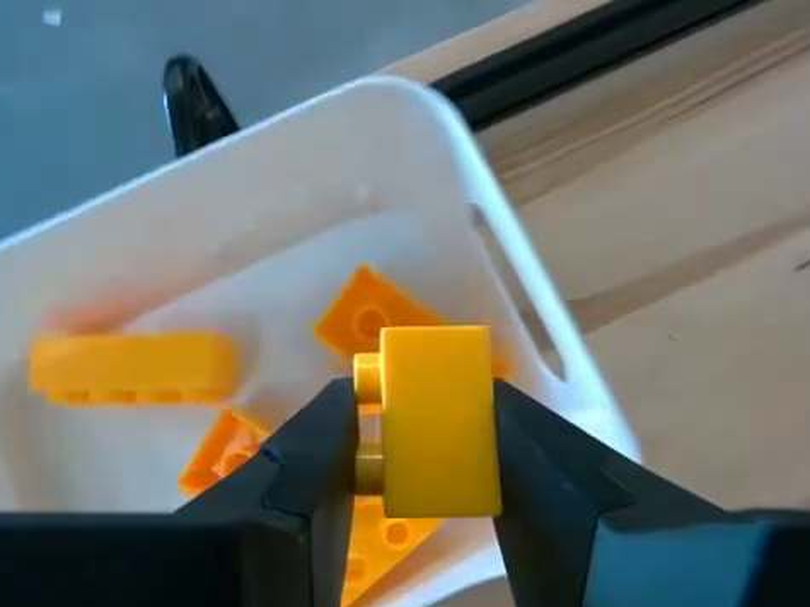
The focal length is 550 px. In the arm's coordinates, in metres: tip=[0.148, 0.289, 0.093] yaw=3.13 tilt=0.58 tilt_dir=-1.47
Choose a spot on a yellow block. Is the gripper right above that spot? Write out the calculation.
Yellow block: pixel (432, 418)
Where the gripper would land: (423, 408)
Offset right in the image: about 0.001 m
Offset up in the image: about -0.003 m
Image right, in the arm's axes = (cos(yaw), sin(yaw)) = (cos(3.13), sin(3.13)) = (-1.000, 0.012)
Image up, in the arm's axes = (-sin(yaw), cos(yaw)) = (-0.012, -1.000)
Move = offset right * image right + offset up * image up = 0.001 * (-1.000, 0.012) + (-0.003) * (-0.012, -1.000) = (-0.001, 0.003) m
Goal = tip + move = (0.148, 0.289) + (-0.001, 0.003) = (0.147, 0.292) m
Distance to move = sqrt((-0.001)^2 + 0.003^2) = 0.003 m
Lined up (within 0.02 m)? 0.003 < 0.02, so yes
